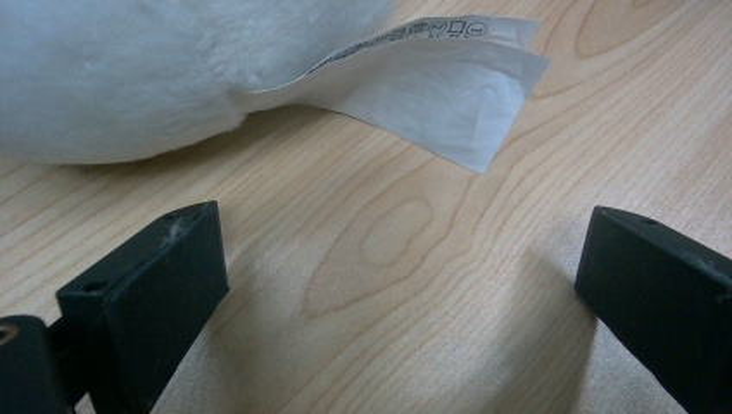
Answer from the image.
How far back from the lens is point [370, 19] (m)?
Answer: 0.095
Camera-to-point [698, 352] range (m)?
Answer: 0.061
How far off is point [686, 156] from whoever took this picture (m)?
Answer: 0.115
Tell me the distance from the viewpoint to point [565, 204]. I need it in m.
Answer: 0.108
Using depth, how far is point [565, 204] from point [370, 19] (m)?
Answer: 0.075
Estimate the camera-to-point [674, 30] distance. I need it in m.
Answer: 0.138
